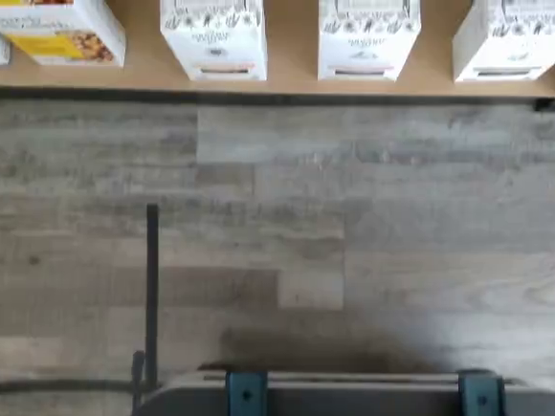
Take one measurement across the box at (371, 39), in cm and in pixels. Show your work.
Physical span ≈ 11.8 cm
Opposite edges: (319, 38), (415, 40)
Span in pixels = √((415 - 319)² + (40 - 38)²) = 96 px
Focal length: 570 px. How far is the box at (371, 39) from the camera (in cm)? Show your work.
Depth = focal length × physical span / span in pixels = 570 × 11.8 / 96 = 70.1 cm
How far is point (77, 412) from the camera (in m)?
0.940
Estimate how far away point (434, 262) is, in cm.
92.5
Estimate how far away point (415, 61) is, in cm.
87.4
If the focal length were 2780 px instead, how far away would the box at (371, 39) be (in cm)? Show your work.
Depth = focal length × physical span / span in pixels = 2780 × 11.8 / 96 = 341.7 cm
